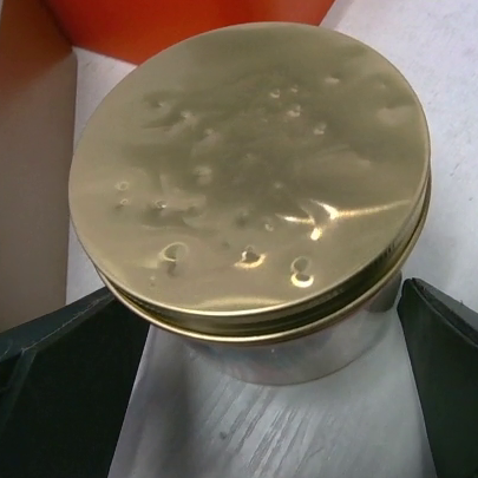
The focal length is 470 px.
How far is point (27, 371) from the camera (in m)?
0.081
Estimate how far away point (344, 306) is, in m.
0.088
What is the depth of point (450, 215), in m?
0.166
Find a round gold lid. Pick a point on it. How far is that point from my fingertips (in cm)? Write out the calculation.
Where the fingertips would meet: pixel (276, 287), depth ≈ 14.9 cm
Round gold lid: pixel (250, 172), depth ≈ 9.5 cm
Ahead = object depth − fingertip depth = 9.5 − 14.9 = -5.4 cm
Right of the fingertips ≈ -0.3 cm
Down from the fingertips ≈ -3.0 cm
Total distance = √(ahead² + right² + down²) = √((-5.4)² + (-0.3)² + (-3.0)²) = 6.2 cm
